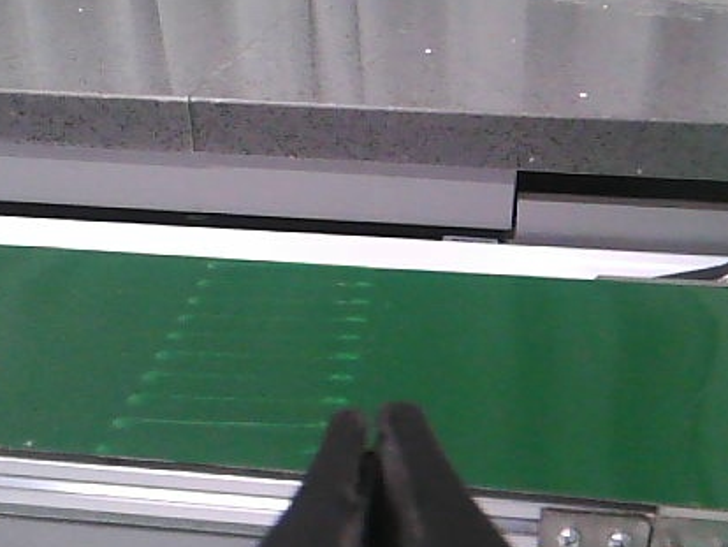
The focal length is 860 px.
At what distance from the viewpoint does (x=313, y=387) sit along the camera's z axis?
0.330 m

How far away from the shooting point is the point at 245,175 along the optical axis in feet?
1.964

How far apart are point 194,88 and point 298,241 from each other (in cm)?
12.7

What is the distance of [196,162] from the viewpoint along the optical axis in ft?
1.966

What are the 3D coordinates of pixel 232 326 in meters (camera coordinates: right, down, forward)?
(-0.056, 0.022, 0.369)

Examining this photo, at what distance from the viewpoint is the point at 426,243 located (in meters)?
0.599

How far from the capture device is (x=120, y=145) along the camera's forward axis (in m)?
0.588

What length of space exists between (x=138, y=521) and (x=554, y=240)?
1.232ft

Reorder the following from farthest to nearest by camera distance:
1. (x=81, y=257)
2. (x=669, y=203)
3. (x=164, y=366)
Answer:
(x=669, y=203) → (x=81, y=257) → (x=164, y=366)

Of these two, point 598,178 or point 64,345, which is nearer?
point 64,345

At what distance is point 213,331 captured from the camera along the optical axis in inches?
14.37

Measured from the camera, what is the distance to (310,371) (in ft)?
1.114

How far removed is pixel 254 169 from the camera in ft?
1.954

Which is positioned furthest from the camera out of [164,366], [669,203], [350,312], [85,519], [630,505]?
[669,203]

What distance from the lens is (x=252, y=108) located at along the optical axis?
56.6 centimetres

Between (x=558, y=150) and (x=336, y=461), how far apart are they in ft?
1.598

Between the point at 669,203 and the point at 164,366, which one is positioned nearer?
the point at 164,366

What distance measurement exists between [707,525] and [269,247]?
0.375 metres

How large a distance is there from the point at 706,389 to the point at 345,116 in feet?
1.010

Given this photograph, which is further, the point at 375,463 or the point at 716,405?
the point at 716,405

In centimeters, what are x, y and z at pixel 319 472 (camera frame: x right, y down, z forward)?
(-0.5, 2.1, 9.5)

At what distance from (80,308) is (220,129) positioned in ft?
0.736

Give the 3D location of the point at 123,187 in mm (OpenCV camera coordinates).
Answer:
(-171, -62, 618)
